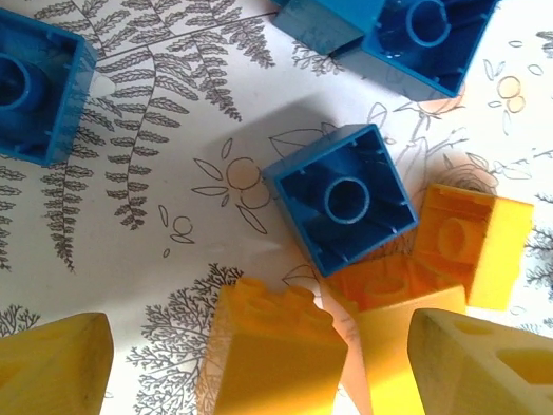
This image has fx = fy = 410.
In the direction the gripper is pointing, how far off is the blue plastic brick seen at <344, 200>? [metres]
Approx. 0.034 metres.
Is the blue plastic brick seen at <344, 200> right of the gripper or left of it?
Going by the photo, right.
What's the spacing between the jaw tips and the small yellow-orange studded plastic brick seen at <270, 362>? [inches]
I estimate 0.6 inches.
